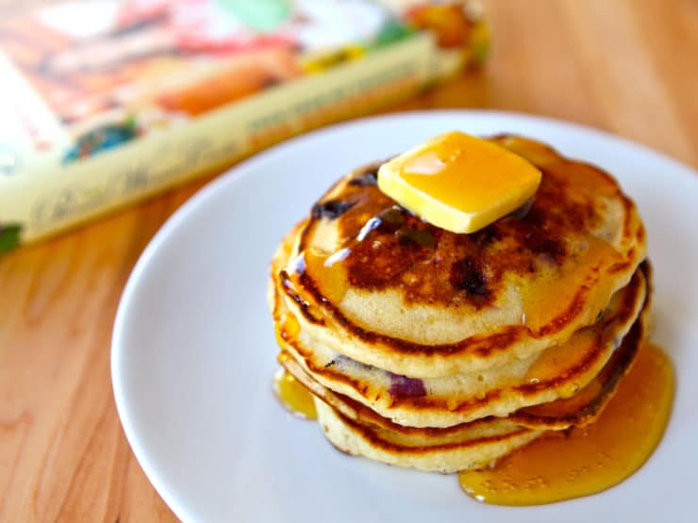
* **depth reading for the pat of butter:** 0.300 metres.
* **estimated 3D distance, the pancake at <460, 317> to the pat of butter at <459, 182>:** 0.038 metres.
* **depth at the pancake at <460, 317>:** 0.286 metres.
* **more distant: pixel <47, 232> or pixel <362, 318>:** Pixel <47, 232>.
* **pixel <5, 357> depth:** 0.351 metres.
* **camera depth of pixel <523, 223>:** 0.301 metres.
